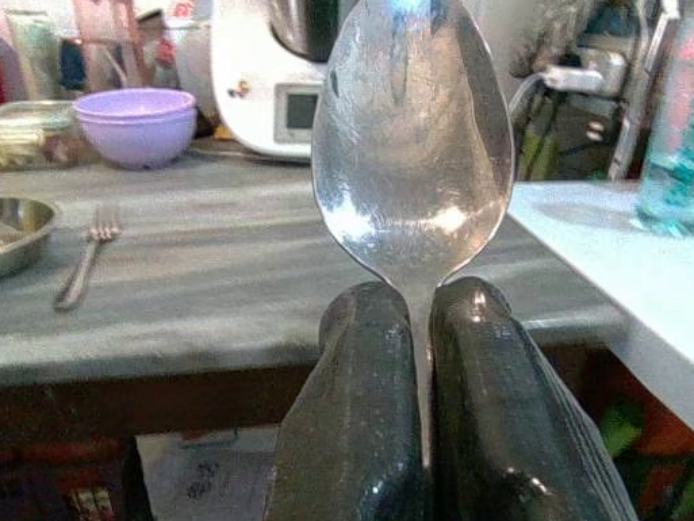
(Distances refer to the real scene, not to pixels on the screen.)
dist pixel (369, 343) to pixel (177, 343):
11.6 inches.
estimated depth of pixel (98, 81):
30.3 inches.
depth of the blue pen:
Can't see any blue pen.
